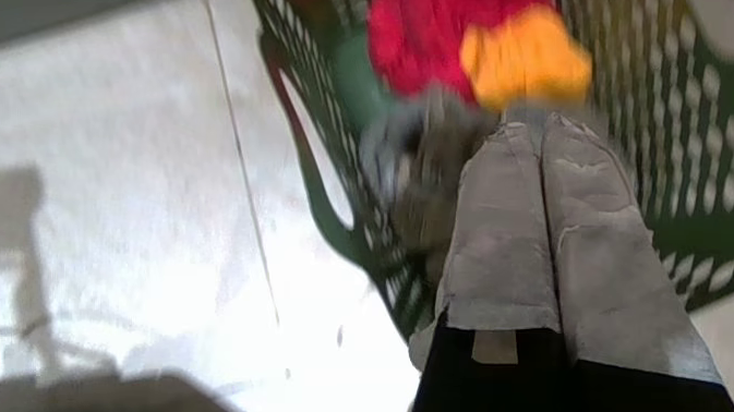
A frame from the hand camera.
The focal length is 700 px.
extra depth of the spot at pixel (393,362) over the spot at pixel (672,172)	14.3cm
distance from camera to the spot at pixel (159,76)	73.5cm
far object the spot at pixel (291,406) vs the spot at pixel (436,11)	the spot at pixel (291,406)
